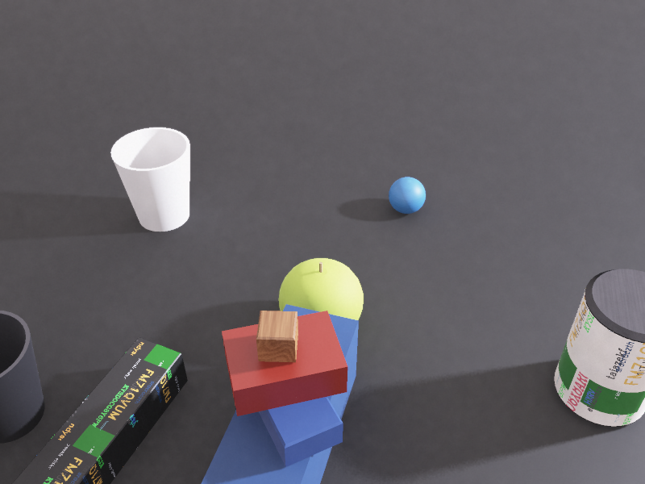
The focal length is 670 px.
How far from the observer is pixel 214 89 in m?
0.95

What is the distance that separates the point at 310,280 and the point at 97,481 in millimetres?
222

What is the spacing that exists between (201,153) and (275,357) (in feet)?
1.49

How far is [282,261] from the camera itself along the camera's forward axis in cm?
68.3

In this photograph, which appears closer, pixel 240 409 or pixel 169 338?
pixel 240 409

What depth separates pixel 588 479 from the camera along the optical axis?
19.85 inches

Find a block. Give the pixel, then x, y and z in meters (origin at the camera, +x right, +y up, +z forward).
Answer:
[277,336], at (-0.028, -0.059, 0.418)

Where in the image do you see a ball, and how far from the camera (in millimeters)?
(407, 195), 713 millimeters

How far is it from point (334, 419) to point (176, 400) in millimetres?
180

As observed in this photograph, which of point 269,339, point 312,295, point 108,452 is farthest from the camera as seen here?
point 312,295

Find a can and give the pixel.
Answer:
(606, 351)

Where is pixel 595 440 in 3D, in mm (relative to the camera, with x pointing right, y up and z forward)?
(214, -156, 529)

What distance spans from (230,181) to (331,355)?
0.39 metres

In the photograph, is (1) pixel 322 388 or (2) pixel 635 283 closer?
(1) pixel 322 388

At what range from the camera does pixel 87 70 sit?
99.2 centimetres

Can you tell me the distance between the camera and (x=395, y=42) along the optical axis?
3.478 feet

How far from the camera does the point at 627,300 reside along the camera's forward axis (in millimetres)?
491

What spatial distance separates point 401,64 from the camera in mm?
1003

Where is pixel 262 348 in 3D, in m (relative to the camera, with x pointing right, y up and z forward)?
(-0.038, -0.067, 0.424)

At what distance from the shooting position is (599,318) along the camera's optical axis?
0.48 m
